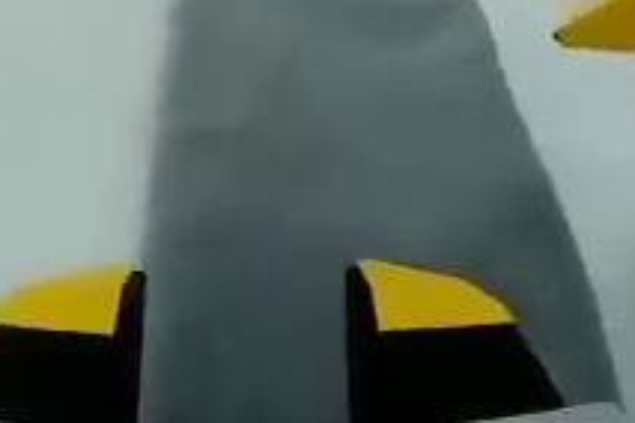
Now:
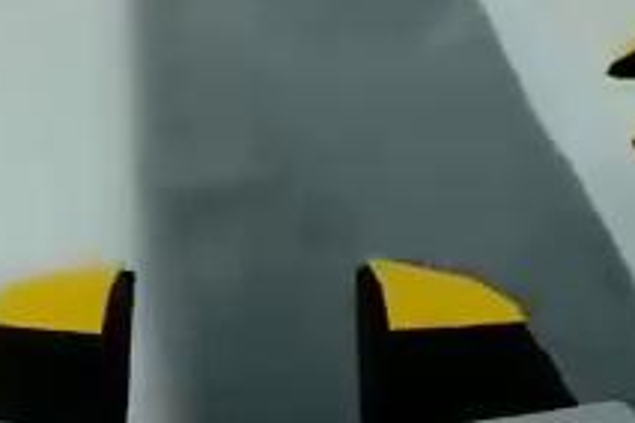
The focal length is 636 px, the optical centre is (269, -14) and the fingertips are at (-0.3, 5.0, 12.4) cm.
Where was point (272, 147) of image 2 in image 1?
[282, 145]
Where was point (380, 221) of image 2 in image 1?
[368, 221]
